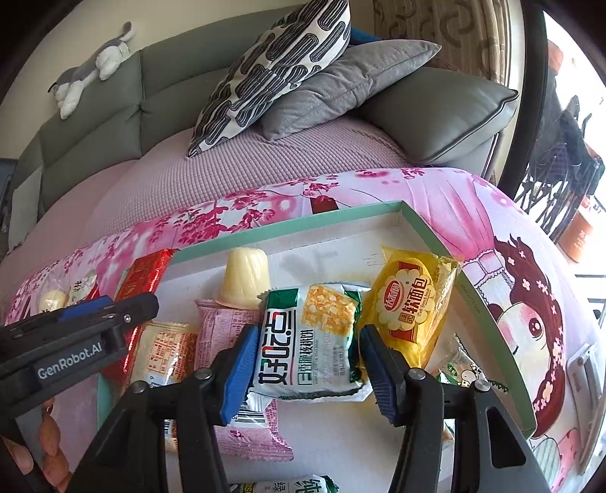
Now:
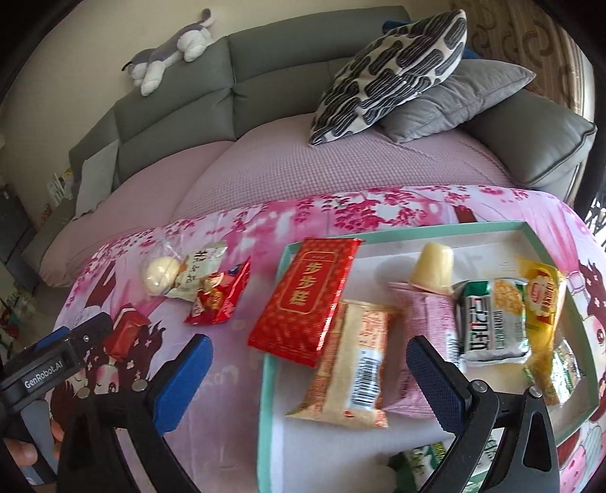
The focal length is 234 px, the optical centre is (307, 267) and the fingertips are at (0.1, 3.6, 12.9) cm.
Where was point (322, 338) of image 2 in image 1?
[125, 362]
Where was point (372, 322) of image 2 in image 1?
[164, 346]
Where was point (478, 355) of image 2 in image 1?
[274, 390]
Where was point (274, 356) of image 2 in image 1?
[108, 380]
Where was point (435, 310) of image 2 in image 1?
[225, 330]
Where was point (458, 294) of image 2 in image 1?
[263, 307]
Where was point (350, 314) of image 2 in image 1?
[144, 337]
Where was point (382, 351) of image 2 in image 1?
[176, 377]
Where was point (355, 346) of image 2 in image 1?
[145, 371]
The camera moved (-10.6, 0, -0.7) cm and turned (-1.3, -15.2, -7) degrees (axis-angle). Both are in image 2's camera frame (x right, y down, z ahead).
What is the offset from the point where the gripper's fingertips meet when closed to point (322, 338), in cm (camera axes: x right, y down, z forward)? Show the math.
Match in image 1: (125, 362)
Lens distortion: too large to triangulate
Depth ≈ 14.6 cm
Right of the camera ≈ 1.0 cm
Down from the camera ≈ 4.6 cm
From the fingertips = (right, down, depth) − fingertips = (1.0, 4.6, 14.6) − (0.1, 3.6, 12.9) = (0.9, 1.0, 1.7) cm
If I closed now, would that point be between the fingertips? maybe
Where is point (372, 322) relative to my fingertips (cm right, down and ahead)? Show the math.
Match in image 1: (164, 346)
Lens distortion: too large to triangulate
Depth ≈ 15.3 cm
Right of the camera ≈ 4.5 cm
Down from the camera ≈ 3.8 cm
From the fingertips = (right, down, depth) − fingertips = (4.5, 3.8, 15.3) − (0.1, 3.6, 12.9) = (4.4, 0.2, 2.4) cm
If I closed now, would that point be between the fingertips? no
